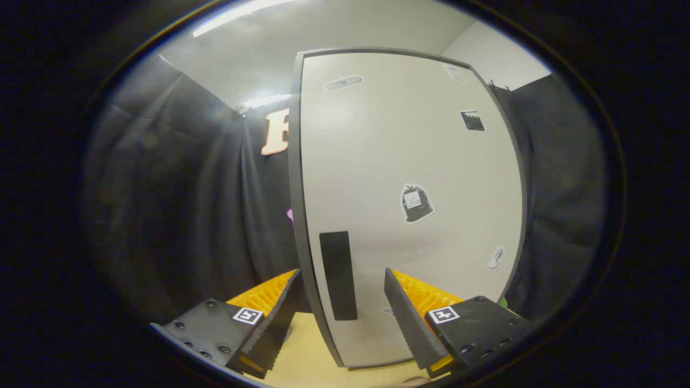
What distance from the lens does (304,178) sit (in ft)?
0.67

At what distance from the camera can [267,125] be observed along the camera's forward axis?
101.7cm

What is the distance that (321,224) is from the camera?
20.2 cm

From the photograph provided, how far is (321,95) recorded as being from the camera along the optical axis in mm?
211

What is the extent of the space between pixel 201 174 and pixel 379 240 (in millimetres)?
999

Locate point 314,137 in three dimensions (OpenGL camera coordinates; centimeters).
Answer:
(-4.5, 9.3, -20.7)

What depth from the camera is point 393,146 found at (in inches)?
8.05

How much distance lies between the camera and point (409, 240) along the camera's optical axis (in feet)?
0.65

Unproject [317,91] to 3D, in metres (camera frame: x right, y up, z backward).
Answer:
(-0.048, 0.187, -0.212)

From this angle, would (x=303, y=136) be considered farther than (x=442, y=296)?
Yes

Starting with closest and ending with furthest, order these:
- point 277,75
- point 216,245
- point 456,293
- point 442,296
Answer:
point 442,296
point 456,293
point 216,245
point 277,75

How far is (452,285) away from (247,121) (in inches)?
57.83

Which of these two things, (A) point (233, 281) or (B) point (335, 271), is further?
(A) point (233, 281)

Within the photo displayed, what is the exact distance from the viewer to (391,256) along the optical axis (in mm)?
199

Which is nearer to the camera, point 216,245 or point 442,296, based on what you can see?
point 442,296

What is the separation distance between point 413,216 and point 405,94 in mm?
204

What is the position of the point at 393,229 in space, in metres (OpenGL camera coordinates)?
(0.051, -0.039, -0.200)

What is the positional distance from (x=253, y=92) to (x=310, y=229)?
1.62 metres

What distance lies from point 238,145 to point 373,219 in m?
1.14

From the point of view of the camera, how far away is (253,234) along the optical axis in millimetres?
860

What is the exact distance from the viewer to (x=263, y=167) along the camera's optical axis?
0.95 metres

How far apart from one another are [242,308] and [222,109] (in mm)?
1410

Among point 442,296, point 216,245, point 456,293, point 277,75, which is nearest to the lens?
point 442,296
